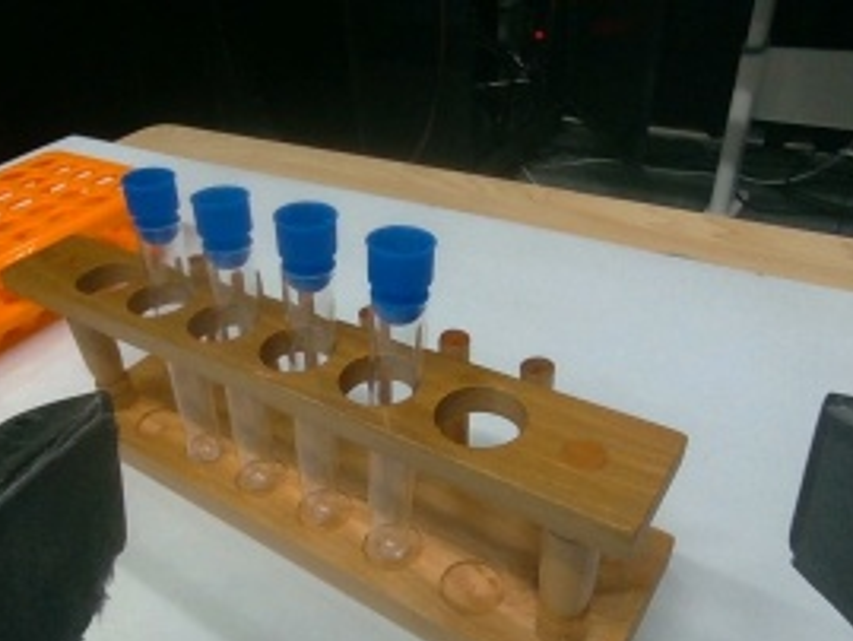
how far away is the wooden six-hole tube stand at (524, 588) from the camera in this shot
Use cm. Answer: 21.1
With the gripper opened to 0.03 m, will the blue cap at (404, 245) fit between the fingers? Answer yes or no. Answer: Yes
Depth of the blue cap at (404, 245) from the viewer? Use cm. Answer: 16.2
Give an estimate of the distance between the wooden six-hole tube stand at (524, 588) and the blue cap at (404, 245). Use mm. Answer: 114
